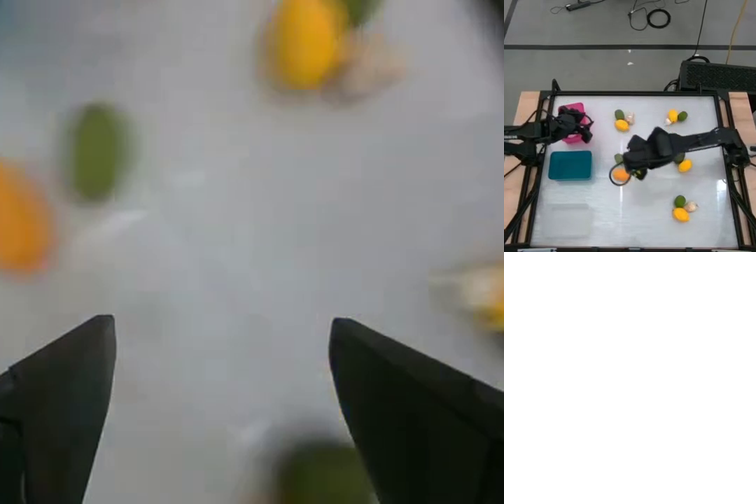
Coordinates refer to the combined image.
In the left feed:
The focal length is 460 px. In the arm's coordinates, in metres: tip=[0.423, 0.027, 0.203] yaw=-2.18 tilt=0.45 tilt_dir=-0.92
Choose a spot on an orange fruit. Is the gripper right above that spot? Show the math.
Orange fruit: at (2, 215)
Going straight down, the gripper lands at: (156, 301)
Gap right in the image ≈ -0.090 m
Gap up in the image ≈ 0.049 m
Image right, in the arm's axes = (cos(yaw), sin(yaw)) = (cos(-2.18), sin(-2.18)) = (-0.572, -0.820)
Image up, in the arm's axes = (-sin(yaw), cos(yaw)) = (0.820, -0.572)
Move = gap right × image right + gap up × image up = -0.090 × (-0.572, -0.820) + 0.049 × (0.820, -0.572) = (0.092, 0.046) m
New position = tip + move = (0.423, 0.027) + (0.092, 0.046) = (0.515, 0.073) m
Length of the move = √(0.092² + 0.046²) = 0.103 m
Lined up (within 0.02 m)? 0.103 ≥ 0.02, so no
